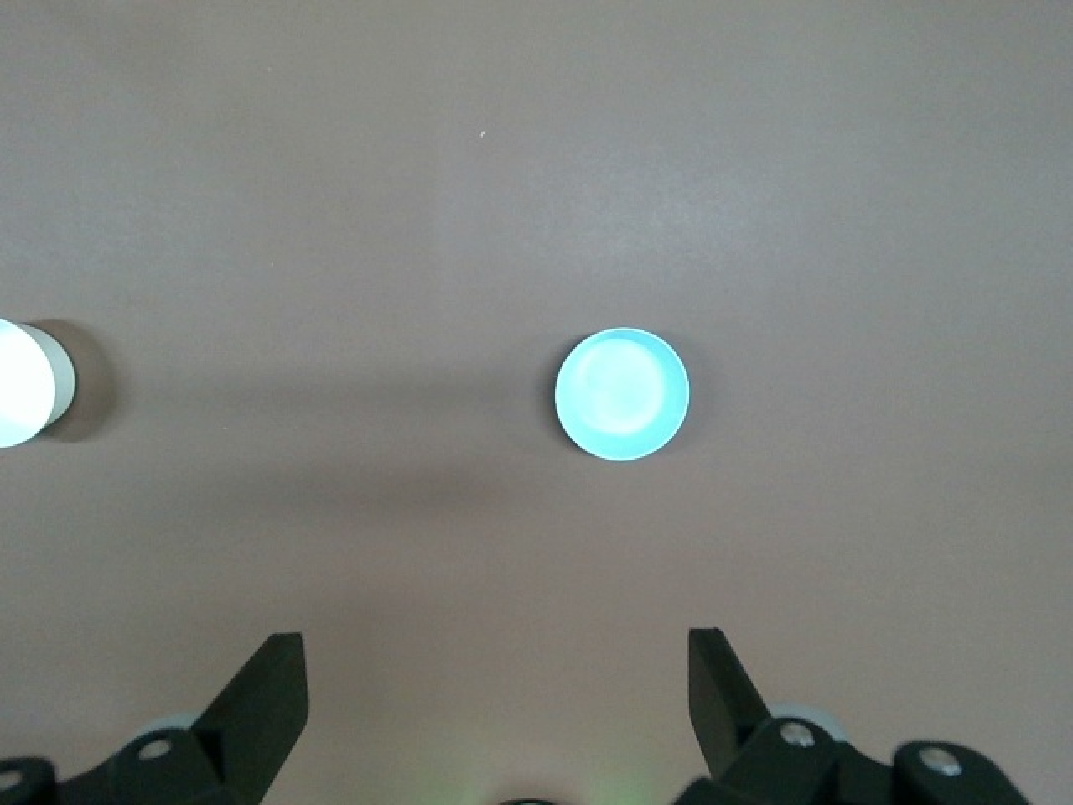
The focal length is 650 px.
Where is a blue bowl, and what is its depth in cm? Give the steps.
Location: (621, 396)
Opposite edges: (554, 394), (689, 394)
Size in the image = 689 - 554 = 135 px
Actual size ≈ 12.3 cm
Distance = focal length * actual size / size in the image = 650 * 12.3 / 135 = 59.2 cm
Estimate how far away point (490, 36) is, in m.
0.563
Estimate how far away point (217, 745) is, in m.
0.113
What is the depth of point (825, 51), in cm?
56.3
